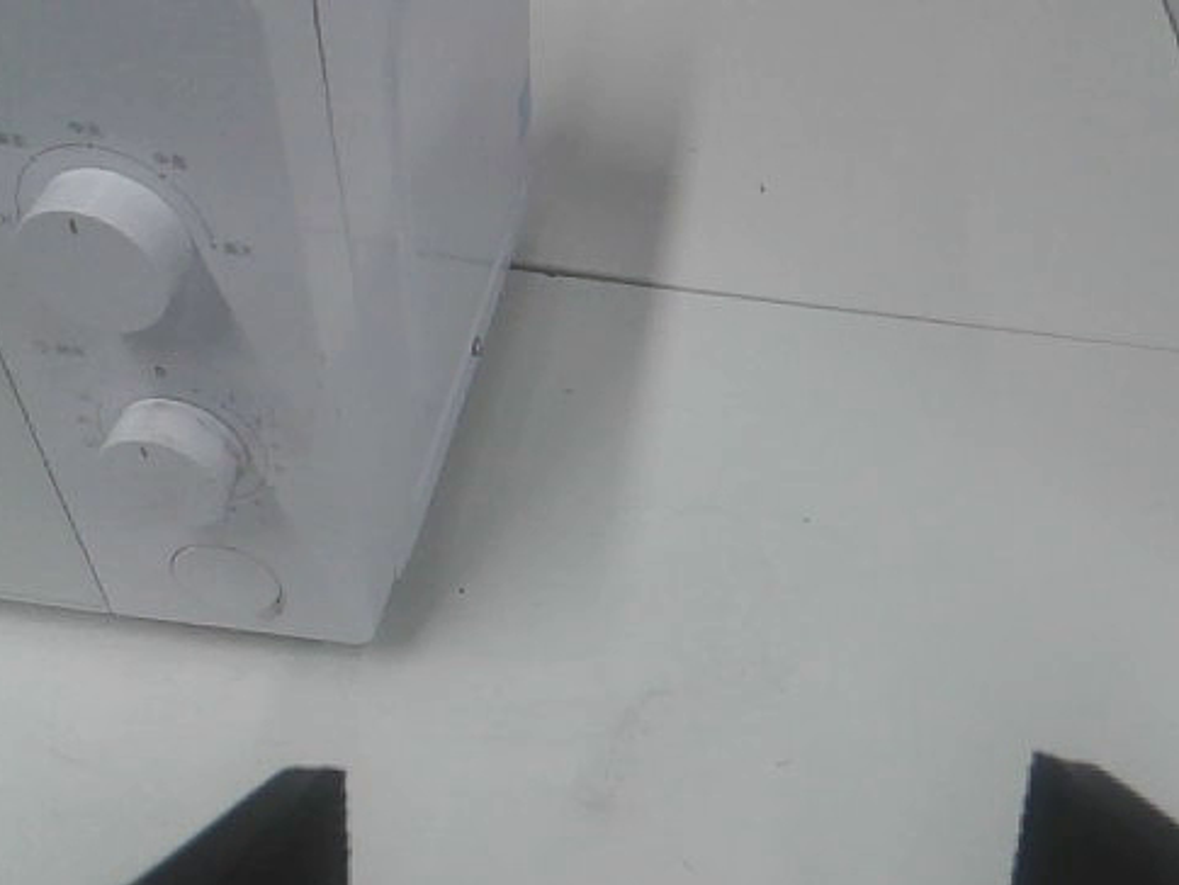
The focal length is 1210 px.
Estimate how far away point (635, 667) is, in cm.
45.0
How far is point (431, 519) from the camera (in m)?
0.490
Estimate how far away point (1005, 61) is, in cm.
77.8
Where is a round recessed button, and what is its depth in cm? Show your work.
Pixel: (227, 582)
Edges: (171, 563), (281, 600)
Span in the image = √((281 - 171)² + (600 - 563)²) = 116 px
Real span ≈ 3.7 cm
Depth = focal length × real span / span in the image = 1210 × 3.7 / 116 = 38.6 cm
